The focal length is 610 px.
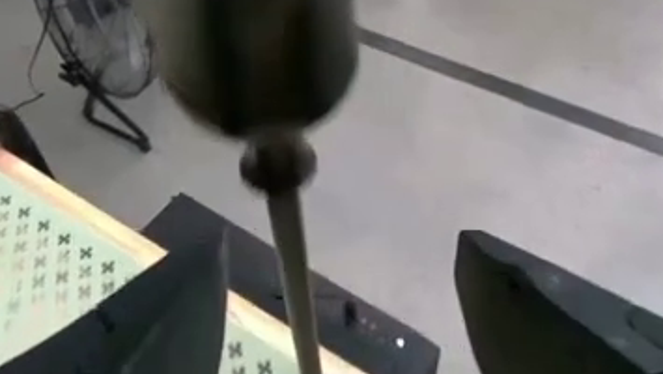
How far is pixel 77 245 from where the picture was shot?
30.7cm

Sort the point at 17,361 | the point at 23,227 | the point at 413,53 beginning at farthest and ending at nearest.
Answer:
the point at 413,53 > the point at 23,227 > the point at 17,361

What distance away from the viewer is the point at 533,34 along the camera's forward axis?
6.468ft

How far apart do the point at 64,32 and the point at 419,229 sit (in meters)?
0.97

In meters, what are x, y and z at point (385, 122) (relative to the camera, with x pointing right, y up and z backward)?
(0.152, 0.184, -1.726)

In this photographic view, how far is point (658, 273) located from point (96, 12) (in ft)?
4.92

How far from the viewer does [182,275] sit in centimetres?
8.4

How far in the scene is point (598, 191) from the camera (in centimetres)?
156.3

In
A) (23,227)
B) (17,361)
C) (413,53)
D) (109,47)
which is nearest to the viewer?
(17,361)

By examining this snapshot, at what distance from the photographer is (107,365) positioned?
60 millimetres

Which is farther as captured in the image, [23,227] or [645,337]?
[23,227]

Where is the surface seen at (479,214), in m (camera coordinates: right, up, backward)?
(0.361, -0.065, -1.523)

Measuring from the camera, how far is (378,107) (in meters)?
1.76

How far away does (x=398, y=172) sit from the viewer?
1.60 metres

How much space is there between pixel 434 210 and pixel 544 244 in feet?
0.87

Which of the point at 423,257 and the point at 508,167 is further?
the point at 508,167

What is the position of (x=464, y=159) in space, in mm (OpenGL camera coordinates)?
(350, 74, -1634)

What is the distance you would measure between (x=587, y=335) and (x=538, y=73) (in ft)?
6.26

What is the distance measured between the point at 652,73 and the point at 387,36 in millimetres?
799

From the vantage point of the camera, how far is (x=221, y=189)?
154.4 centimetres

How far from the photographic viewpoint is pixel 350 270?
142.1cm

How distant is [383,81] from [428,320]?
782mm

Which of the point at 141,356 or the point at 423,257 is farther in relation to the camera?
the point at 423,257
